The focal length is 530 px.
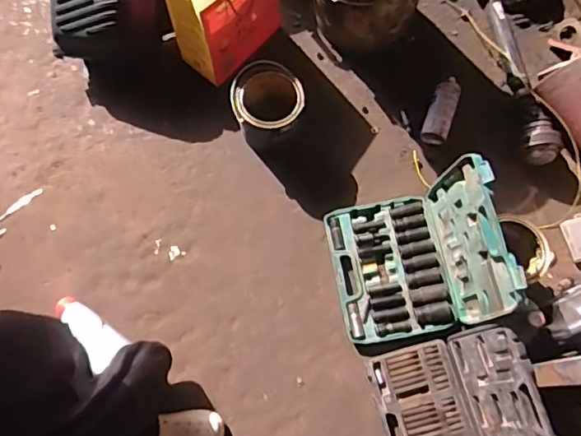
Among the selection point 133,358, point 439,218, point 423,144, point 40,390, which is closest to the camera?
point 40,390

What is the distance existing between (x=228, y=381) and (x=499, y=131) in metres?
0.908

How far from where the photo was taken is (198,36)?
4.216ft

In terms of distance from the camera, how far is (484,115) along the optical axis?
139.8cm

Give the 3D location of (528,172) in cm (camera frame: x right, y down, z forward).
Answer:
(59.2, -11.3, 132.7)

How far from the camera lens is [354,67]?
148.0cm

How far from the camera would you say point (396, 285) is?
4.031 ft

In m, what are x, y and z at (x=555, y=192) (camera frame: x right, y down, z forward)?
(0.654, -0.064, 1.317)

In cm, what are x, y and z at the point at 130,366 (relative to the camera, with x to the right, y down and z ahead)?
(-29.2, 27.1, 97.4)

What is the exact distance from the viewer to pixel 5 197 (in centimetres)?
131.9

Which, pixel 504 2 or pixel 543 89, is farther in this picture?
pixel 504 2

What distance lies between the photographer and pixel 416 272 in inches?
48.48

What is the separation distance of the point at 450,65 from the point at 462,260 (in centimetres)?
57.1

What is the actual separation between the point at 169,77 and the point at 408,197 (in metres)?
0.686

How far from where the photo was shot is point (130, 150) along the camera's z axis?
134.3cm

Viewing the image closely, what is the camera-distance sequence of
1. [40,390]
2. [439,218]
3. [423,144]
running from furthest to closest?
1. [423,144]
2. [439,218]
3. [40,390]

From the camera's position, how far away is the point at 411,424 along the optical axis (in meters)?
1.148

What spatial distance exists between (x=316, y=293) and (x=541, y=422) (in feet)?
1.705

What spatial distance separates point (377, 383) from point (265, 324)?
0.923ft

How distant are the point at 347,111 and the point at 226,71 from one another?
330 millimetres

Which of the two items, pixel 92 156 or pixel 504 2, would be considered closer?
pixel 92 156

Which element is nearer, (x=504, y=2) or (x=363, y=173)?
(x=363, y=173)

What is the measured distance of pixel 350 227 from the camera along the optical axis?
1282 millimetres
